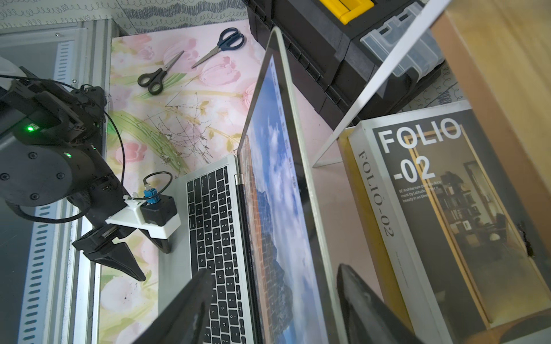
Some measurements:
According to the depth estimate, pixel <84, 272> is 364 mm from the camera.
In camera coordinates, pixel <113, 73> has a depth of 484 mm.
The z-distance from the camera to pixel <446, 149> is 233 mm.
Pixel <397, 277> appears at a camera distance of 221 mm.
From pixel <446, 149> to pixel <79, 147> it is 472 mm.
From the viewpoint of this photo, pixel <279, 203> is 144 mm away.
